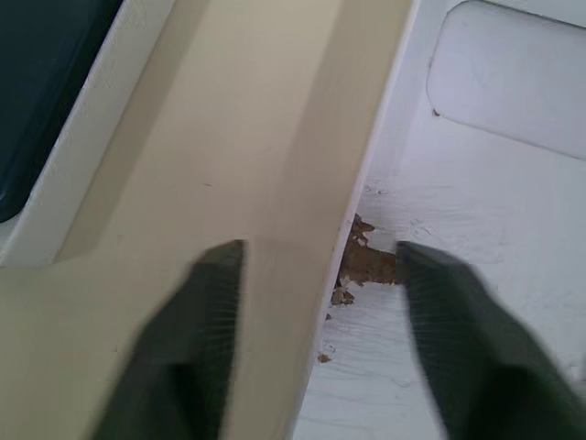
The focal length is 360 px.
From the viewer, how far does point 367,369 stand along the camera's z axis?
0.110 meters

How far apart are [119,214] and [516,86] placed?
141mm

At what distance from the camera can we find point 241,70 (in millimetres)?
126

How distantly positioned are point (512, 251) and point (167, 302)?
10.5 centimetres

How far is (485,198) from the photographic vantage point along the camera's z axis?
117mm

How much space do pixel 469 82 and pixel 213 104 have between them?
88 mm

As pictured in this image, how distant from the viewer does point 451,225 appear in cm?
11.5

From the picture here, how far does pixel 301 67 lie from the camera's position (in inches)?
4.94

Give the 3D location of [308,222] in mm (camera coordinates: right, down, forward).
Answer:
(6, 1, 115)

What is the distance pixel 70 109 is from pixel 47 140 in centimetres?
1.1

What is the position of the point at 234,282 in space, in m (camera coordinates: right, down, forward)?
(-0.014, 0.017, 0.095)

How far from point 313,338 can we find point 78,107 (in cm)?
9.5

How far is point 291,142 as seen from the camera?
0.397ft

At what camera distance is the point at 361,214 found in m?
0.115

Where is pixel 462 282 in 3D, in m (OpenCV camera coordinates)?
(0.036, 0.013, 0.074)

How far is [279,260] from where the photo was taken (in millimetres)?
113

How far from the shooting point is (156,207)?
119 millimetres

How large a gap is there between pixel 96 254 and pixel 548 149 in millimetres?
152
